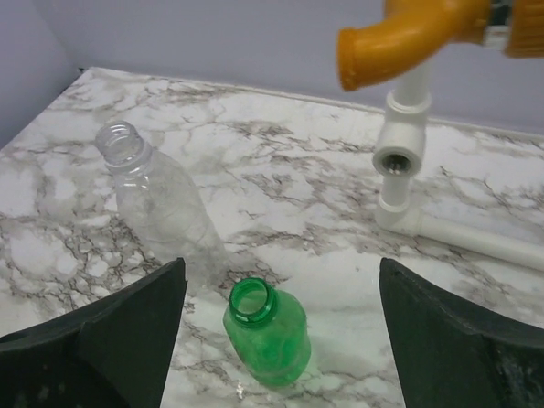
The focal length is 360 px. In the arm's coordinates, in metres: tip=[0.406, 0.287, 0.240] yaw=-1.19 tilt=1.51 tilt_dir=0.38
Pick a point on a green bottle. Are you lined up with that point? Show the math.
Green bottle: pixel (266, 332)
Spot straight below the gripper: (312, 389)
Offset right in the picture ≈ -0.022 m
Offset up in the picture ≈ 0.007 m
Picture right, in the arm's axes = (cos(yaw), sin(yaw)) = (cos(-1.19), sin(-1.19)) = (0.372, -0.928)
Picture up, in the arm's axes = (-sin(yaw), cos(yaw)) = (0.928, 0.372)
Move = offset right · picture right + offset up · picture up = -0.022 · (0.372, -0.928) + 0.007 · (0.928, 0.372) = (-0.002, 0.023) m
New position = tip + move = (0.406, 0.287) + (-0.002, 0.023) = (0.404, 0.310) m
Length of the move = √((-0.002)² + 0.023²) = 0.023 m
Lined up (within 0.02 m)? 0.023 ≥ 0.02, so no
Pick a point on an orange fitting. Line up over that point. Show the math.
Orange fitting: pixel (410, 37)
Spot straight below the gripper: (312, 389)
Offset right in the picture ≈ 0.050 m
Offset up in the picture ≈ 0.039 m
Picture right, in the arm's axes = (cos(yaw), sin(yaw)) = (cos(-1.19), sin(-1.19)) = (0.372, -0.928)
Picture up, in the arm's axes = (-sin(yaw), cos(yaw)) = (0.928, 0.372)
Move = offset right · picture right + offset up · picture up = 0.050 · (0.372, -0.928) + 0.039 · (0.928, 0.372) = (0.055, -0.032) m
New position = tip + move = (0.406, 0.287) + (0.055, -0.032) = (0.461, 0.255) m
Length of the move = √(0.055² + (-0.032)²) = 0.064 m
Already lined up (within 0.02 m)? 0.064 ≥ 0.02, so no
